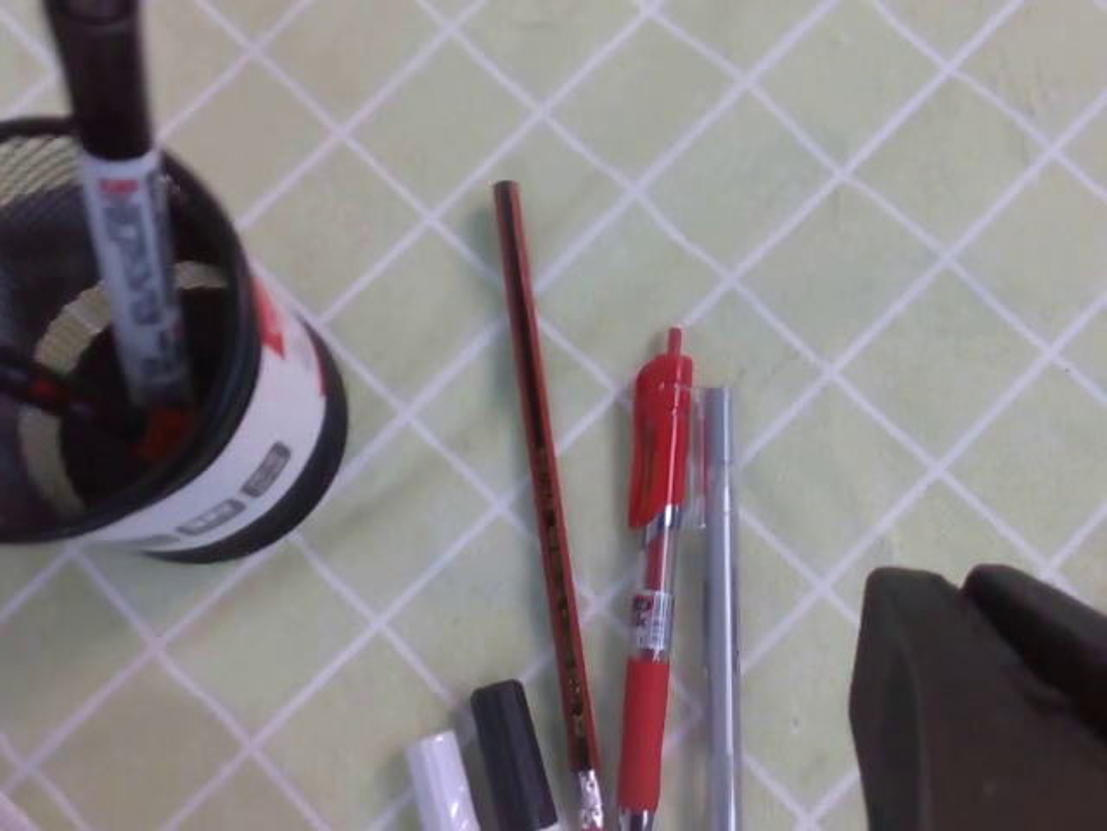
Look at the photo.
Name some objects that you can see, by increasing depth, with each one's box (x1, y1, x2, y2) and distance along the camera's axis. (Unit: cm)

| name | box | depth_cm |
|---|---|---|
| white marker | [45, 0, 192, 407] | 17.2 |
| black cap marker | [470, 680, 557, 831] | 27.0 |
| black mesh pen holder | [0, 118, 346, 561] | 27.6 |
| red black striped pencil | [493, 182, 604, 831] | 29.0 |
| silver pen | [702, 388, 742, 831] | 29.1 |
| red pen | [617, 327, 694, 831] | 29.5 |

